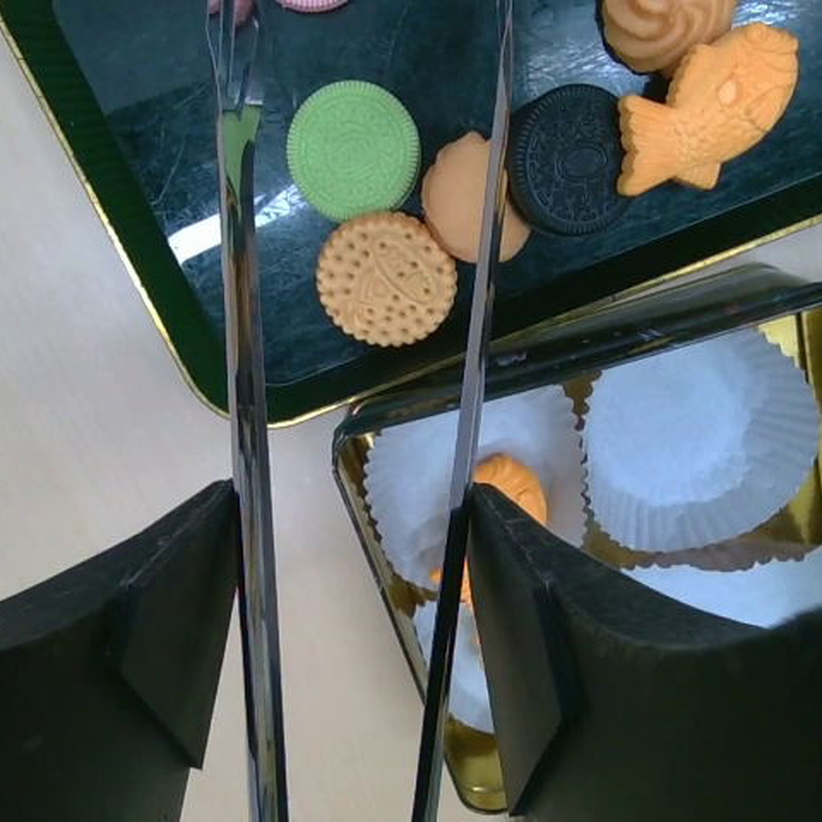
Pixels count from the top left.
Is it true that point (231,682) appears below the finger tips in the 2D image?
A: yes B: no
A
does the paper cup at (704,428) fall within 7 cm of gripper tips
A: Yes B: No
B
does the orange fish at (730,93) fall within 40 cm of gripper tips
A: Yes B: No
A
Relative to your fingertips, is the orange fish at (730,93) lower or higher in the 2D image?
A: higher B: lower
A
